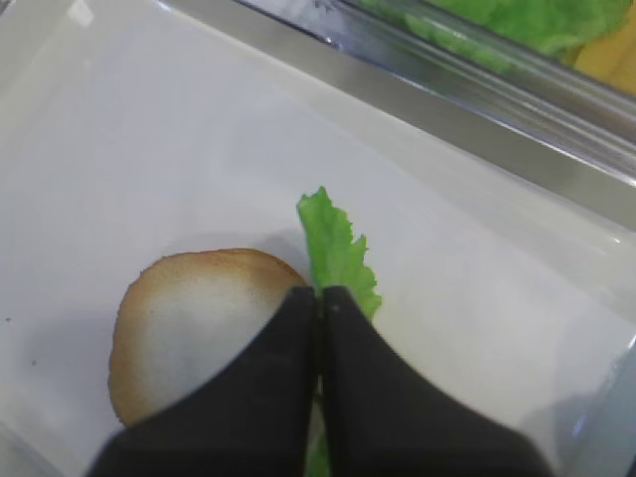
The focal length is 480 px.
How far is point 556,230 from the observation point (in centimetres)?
21.9

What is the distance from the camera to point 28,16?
27.5 cm

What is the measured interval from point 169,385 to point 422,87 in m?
0.17

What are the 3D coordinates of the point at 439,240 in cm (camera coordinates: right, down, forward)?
(5.5, 0.8, 22.5)

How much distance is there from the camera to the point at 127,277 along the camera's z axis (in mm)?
243

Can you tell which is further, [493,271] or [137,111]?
[137,111]

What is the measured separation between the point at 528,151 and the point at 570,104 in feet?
0.08

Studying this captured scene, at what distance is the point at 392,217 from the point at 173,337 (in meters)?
0.11

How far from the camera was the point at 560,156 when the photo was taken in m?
0.20

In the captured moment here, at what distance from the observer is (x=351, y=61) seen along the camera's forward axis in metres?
0.23

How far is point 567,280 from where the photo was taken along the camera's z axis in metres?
0.21

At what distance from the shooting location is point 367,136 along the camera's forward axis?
9.55 inches

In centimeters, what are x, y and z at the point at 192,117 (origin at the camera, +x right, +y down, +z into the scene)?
(-6.9, -5.7, 26.0)

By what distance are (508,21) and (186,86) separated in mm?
164

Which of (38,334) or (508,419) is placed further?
(38,334)

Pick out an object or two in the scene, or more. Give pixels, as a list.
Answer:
- ruffled green lettuce leaf (338, 259)

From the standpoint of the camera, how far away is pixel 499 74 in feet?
0.66
